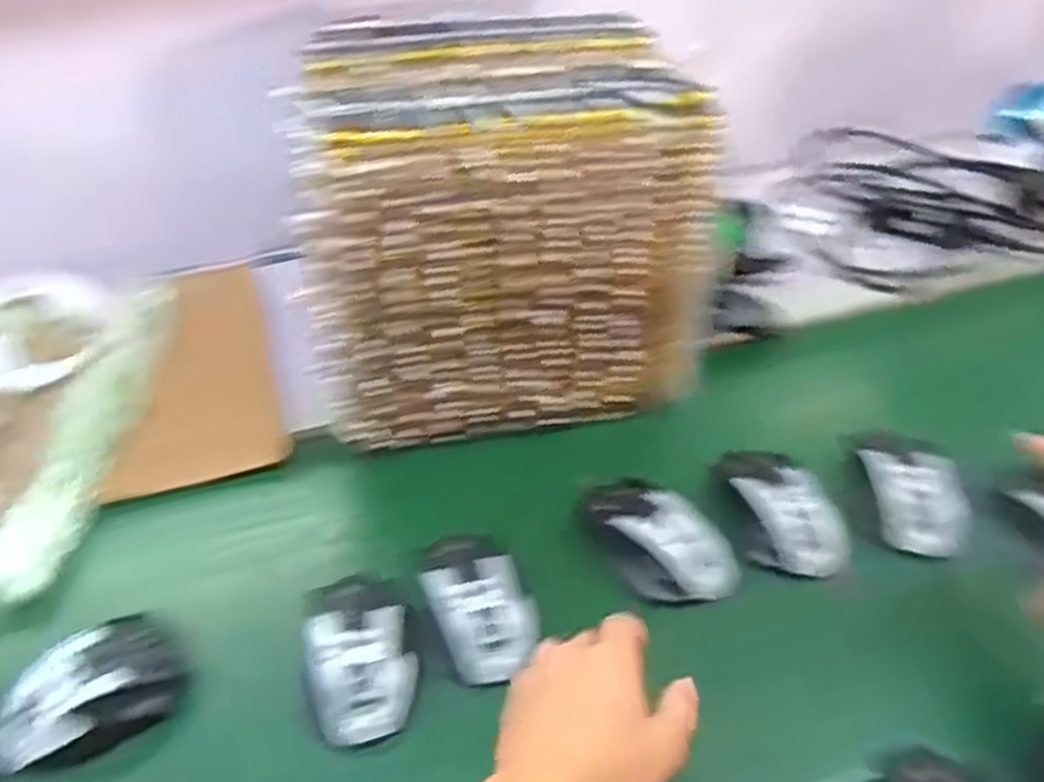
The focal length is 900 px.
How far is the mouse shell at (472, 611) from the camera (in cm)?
60.9
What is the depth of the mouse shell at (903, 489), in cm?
68.2
